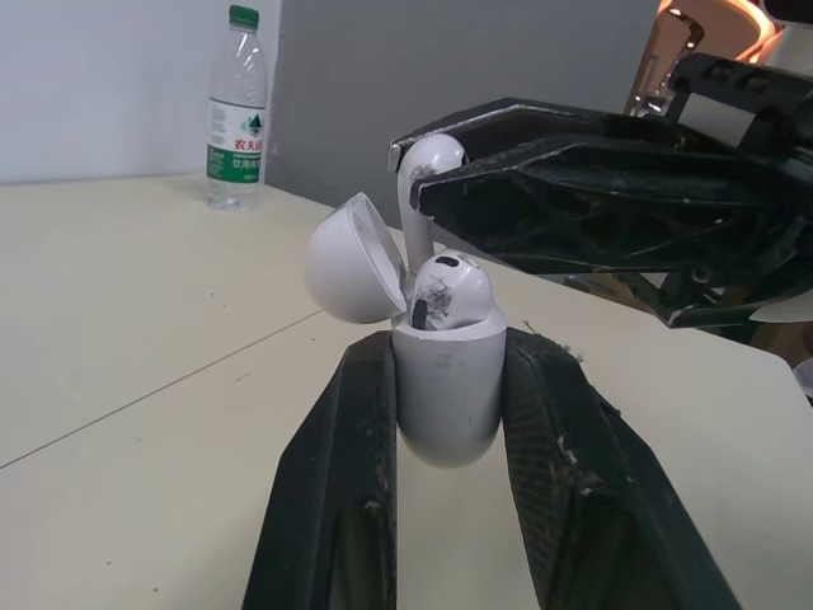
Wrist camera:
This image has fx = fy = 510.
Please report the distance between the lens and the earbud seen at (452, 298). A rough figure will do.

around 0.08 metres

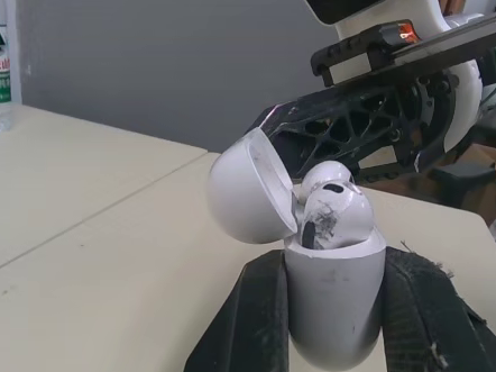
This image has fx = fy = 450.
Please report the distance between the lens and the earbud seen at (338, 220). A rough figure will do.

around 0.08 metres

